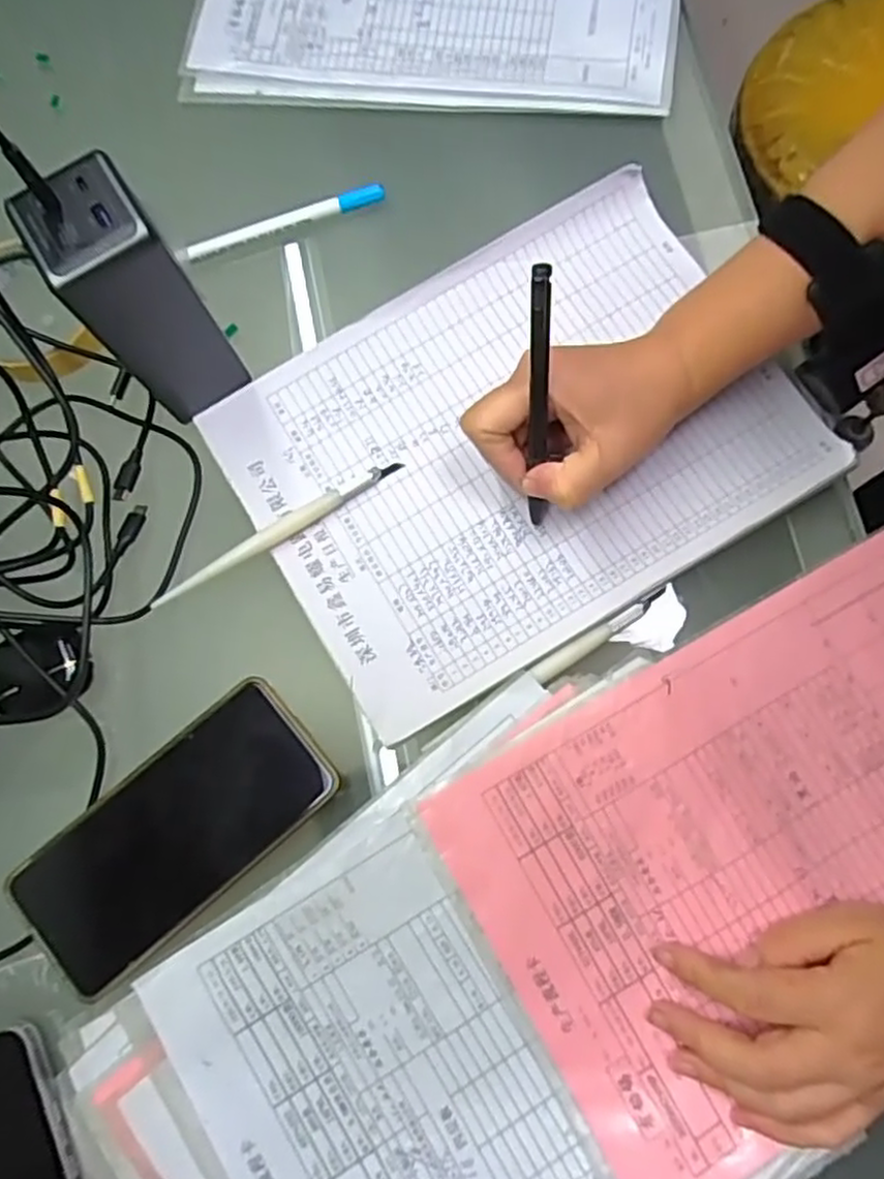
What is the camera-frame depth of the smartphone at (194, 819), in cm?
36.7
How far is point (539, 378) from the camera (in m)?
0.34
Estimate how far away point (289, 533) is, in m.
0.40
